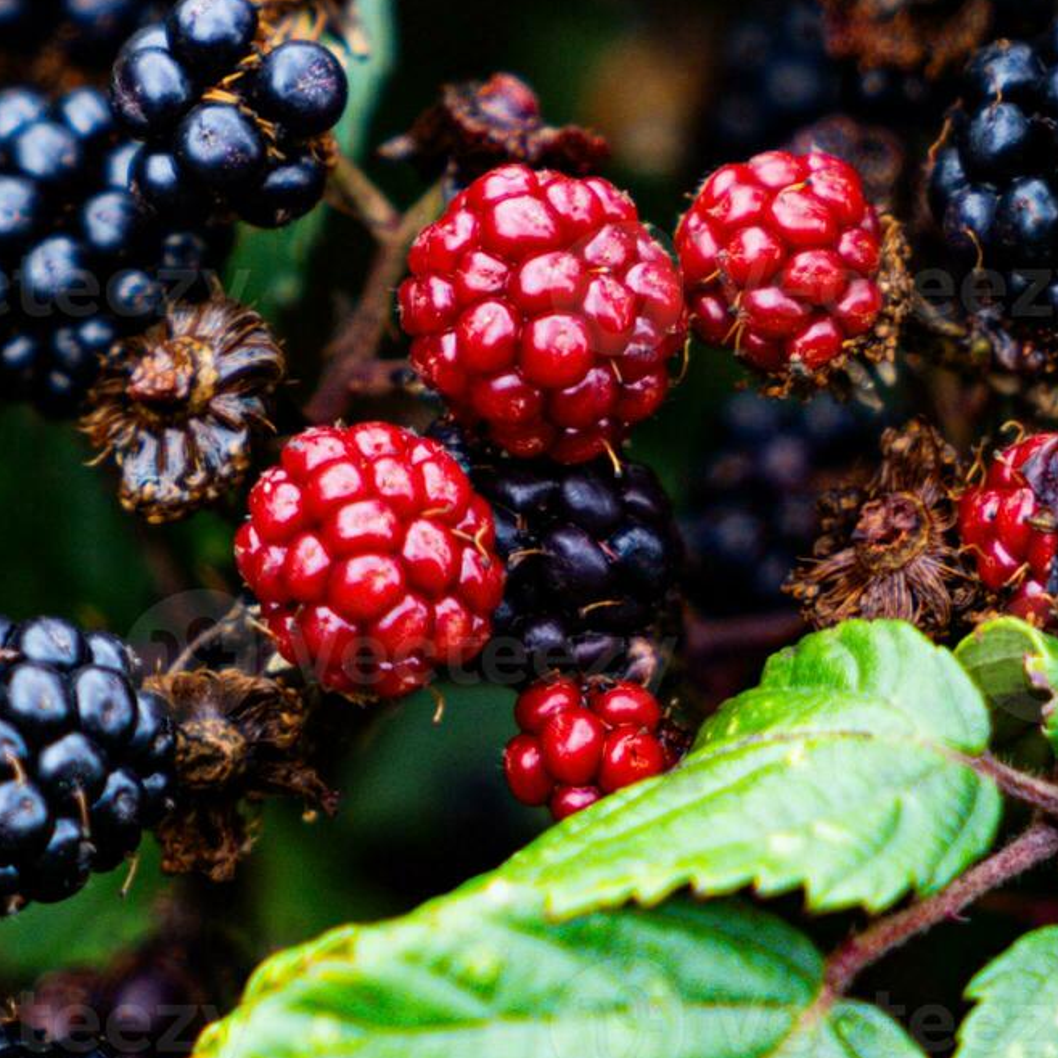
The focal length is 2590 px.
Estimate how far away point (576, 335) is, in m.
0.133
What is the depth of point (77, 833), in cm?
12.8
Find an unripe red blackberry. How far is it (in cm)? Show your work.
Position in the image: (542, 314)
Endpoints: (467, 188), (621, 442)
Span in the image = √((621 − 467)² + (442 − 188)²) = 297 px
Real span ≈ 1.6 cm
Distance from the camera = focal length × real span / span in the image = 2590 × 1.6 / 297 = 14.0 cm
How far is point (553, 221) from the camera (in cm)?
13.5
